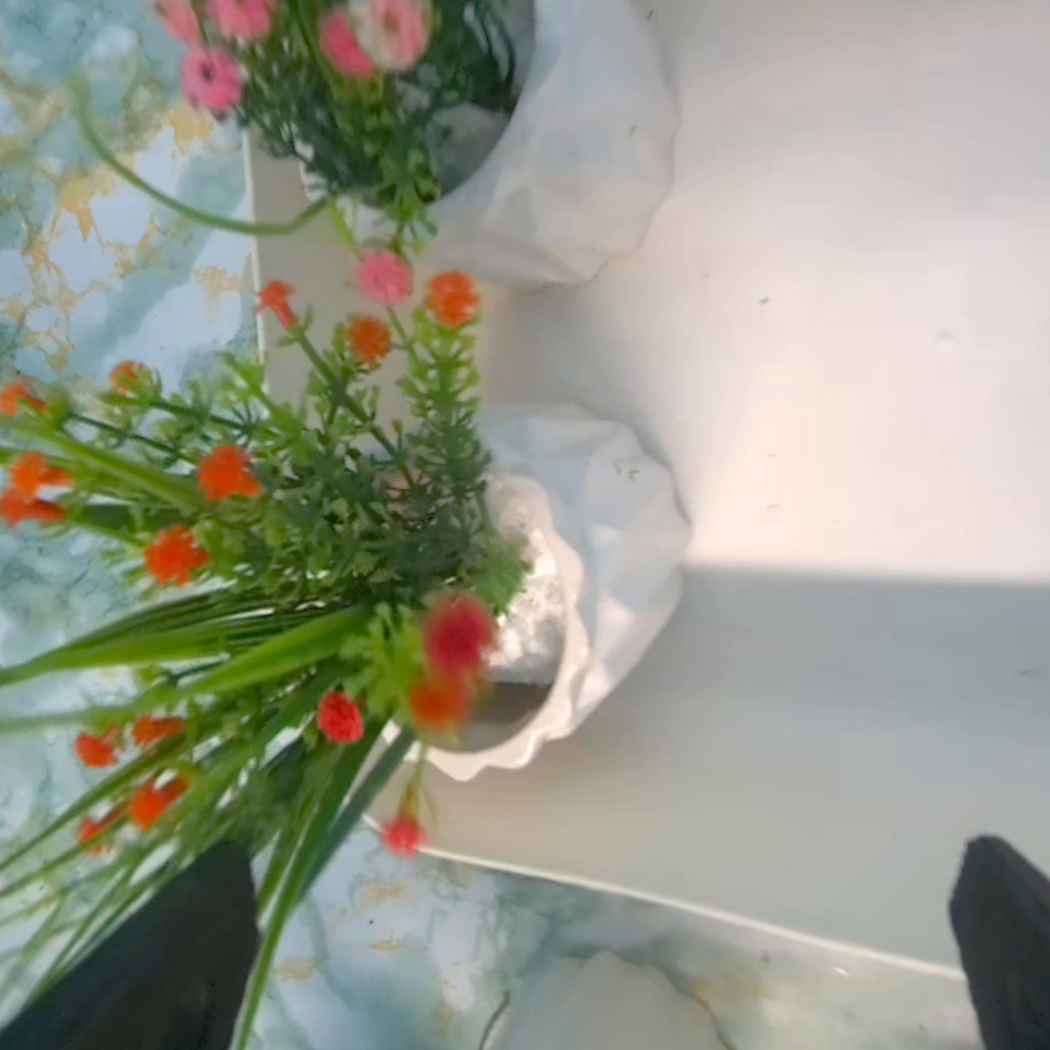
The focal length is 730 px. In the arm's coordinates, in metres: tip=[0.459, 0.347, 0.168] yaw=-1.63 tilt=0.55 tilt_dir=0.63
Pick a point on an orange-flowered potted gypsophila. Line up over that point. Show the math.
Orange-flowered potted gypsophila: at (322, 559)
Where the gripper would land: (756, 619)
Error right in the picture ≈ -0.066 m
Error up in the picture ≈ 0.032 m
Picture right, in the arm's axes = (cos(yaw), sin(yaw)) = (cos(-1.63), sin(-1.63)) = (-0.059, -0.998)
Picture up, in the arm's axes = (-sin(yaw), cos(yaw)) = (0.998, -0.059)
Move = error right * picture right + error up * picture up = -0.066 * (-0.059, -0.998) + 0.032 * (0.998, -0.059) = (0.036, 0.064) m
Goal = tip + move = (0.459, 0.347) + (0.036, 0.064) = (0.495, 0.411) m
Length of the move = sqrt(0.036^2 + 0.064^2) = 0.073 m
Lined up to begin with (within 0.02 m)? 0.073 >= 0.02, so no
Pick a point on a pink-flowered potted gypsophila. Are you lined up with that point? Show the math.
Pink-flowered potted gypsophila: at (468, 146)
Where the gripper would land: (756, 619)
Error right in the picture ≈ -0.059 m
Error up in the picture ≈ 0.121 m
Picture right, in the arm's axes = (cos(yaw), sin(yaw)) = (cos(-1.63), sin(-1.63)) = (-0.059, -0.998)
Picture up, in the arm's axes = (-sin(yaw), cos(yaw)) = (0.998, -0.059)
Move = error right * picture right + error up * picture up = -0.059 * (-0.059, -0.998) + 0.121 * (0.998, -0.059) = (0.124, 0.052) m
Goal = tip + move = (0.459, 0.347) + (0.124, 0.052) = (0.583, 0.399) m
Length of the move = sqrt(0.124^2 + 0.052^2) = 0.134 m
Lined up (within 0.02 m)? 0.134 >= 0.02, so no
